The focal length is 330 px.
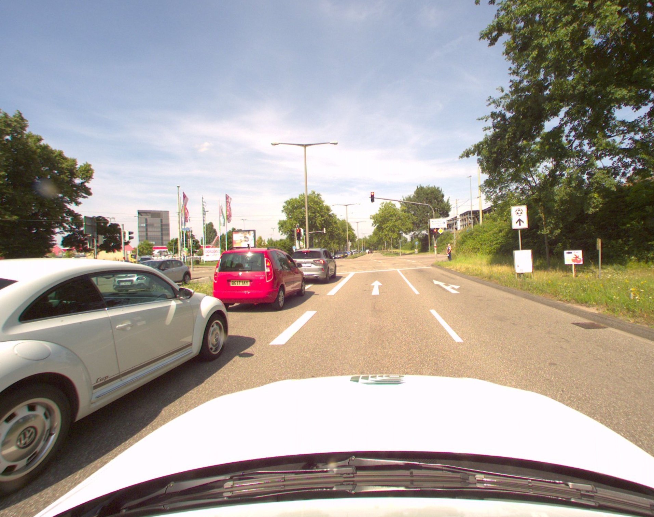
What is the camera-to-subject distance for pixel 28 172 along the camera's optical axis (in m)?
47.2

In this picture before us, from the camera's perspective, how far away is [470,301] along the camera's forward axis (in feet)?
28.9

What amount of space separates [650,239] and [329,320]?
16.7 m

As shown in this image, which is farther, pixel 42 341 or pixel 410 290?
pixel 410 290

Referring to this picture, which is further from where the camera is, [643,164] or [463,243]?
[463,243]

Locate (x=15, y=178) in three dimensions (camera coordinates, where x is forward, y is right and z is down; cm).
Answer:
(4804, -3895, -1020)

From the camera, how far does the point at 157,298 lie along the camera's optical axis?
168 inches

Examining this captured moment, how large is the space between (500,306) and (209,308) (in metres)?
6.89

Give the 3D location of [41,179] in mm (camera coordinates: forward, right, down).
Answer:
(49482, -37200, -10415)

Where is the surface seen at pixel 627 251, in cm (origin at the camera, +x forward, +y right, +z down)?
(1428, 1468, -33)

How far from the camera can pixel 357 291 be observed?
12254 millimetres

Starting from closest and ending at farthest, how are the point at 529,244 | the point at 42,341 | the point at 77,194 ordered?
the point at 42,341 < the point at 529,244 < the point at 77,194

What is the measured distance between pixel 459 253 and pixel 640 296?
26.7 meters

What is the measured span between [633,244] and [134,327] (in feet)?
65.6

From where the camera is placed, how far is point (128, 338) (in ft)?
11.3

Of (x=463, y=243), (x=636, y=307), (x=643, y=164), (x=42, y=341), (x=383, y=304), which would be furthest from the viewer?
(x=463, y=243)

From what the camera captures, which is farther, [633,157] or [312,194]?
[312,194]

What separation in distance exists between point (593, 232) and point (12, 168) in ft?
207

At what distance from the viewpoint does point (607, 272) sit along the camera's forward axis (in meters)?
12.1

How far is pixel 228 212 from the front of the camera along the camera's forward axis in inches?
2351

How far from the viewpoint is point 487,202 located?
1586 cm

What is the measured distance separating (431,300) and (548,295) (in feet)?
10.4

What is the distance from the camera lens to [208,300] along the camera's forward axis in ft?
16.3
